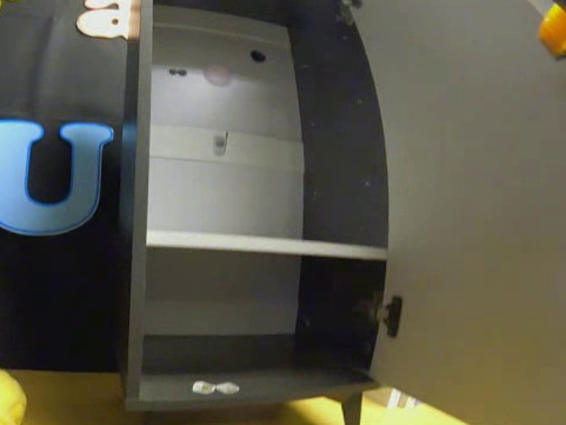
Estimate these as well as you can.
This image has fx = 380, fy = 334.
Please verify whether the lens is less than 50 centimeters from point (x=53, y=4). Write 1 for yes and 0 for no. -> 0
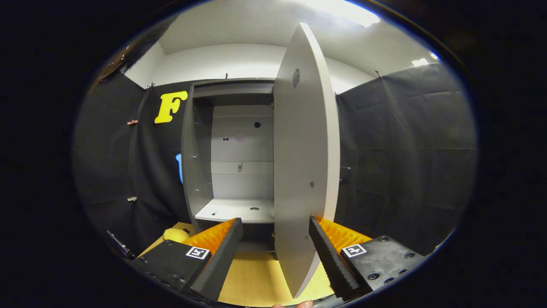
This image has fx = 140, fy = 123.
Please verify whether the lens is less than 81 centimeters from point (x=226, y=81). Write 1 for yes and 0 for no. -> 1
